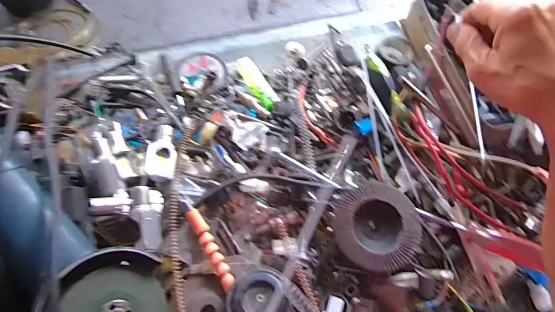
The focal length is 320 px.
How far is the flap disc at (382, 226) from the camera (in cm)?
36.9
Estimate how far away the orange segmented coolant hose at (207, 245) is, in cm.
36.4
